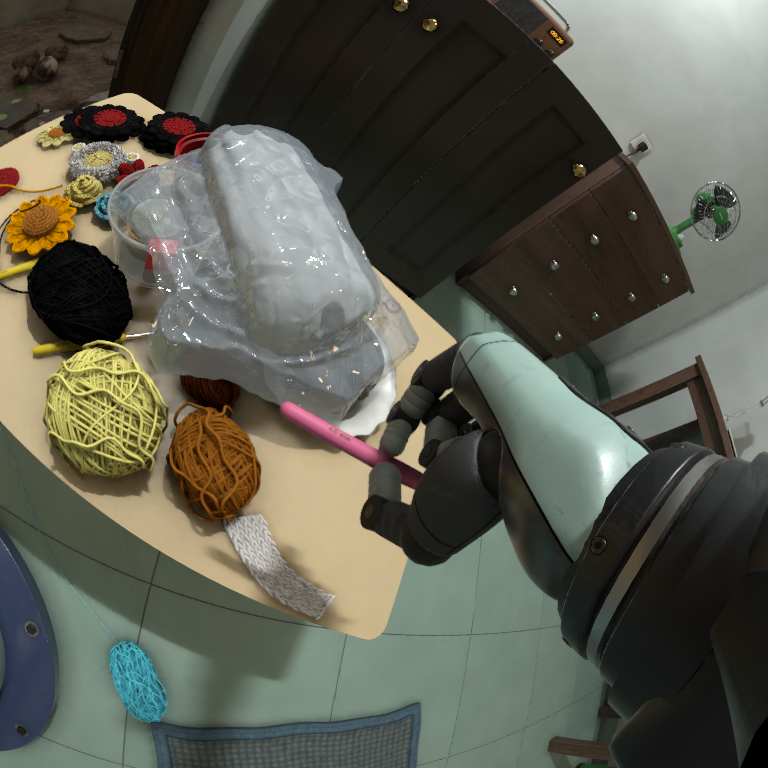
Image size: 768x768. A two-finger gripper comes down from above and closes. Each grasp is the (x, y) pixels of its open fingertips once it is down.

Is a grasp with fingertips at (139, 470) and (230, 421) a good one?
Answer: No

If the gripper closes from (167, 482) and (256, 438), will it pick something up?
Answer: Yes

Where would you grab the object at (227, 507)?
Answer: [[168, 482], [255, 439]]

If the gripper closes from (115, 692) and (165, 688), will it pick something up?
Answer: Yes

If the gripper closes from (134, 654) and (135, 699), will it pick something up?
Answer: No

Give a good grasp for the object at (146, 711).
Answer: [[115, 692], [162, 683]]

